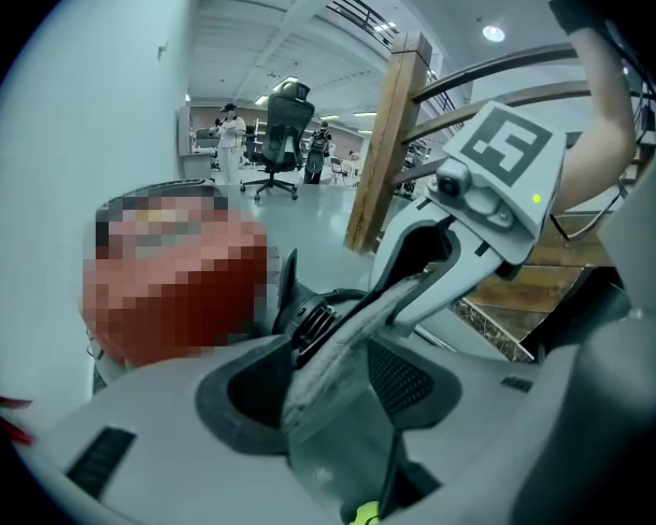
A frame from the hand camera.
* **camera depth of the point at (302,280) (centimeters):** 73.0
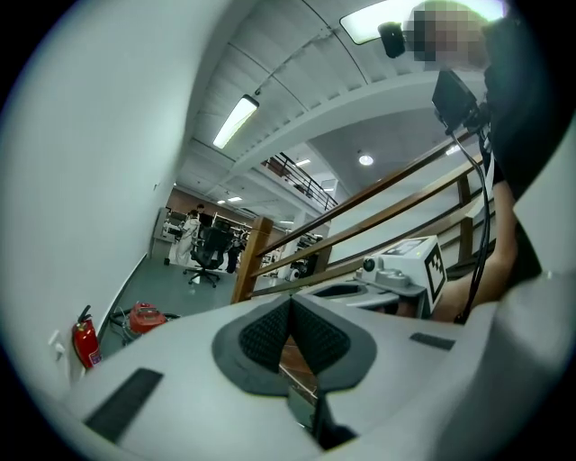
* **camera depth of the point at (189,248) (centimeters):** 268.5
